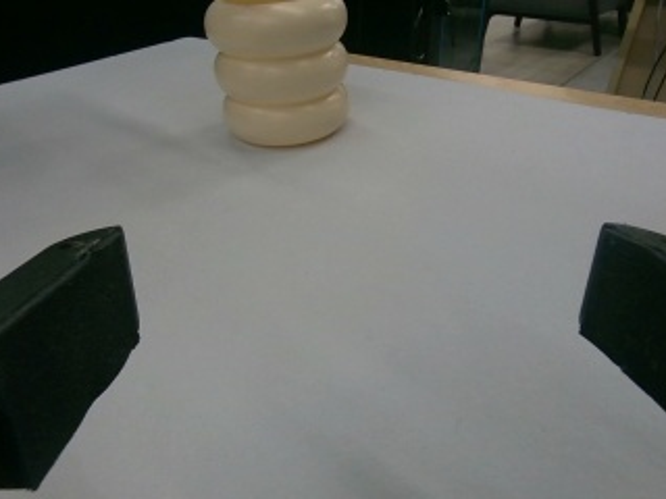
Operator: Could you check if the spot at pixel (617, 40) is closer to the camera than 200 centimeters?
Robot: No
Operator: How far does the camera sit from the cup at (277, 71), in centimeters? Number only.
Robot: 31
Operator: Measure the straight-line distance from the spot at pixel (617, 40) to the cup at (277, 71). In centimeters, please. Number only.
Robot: 373
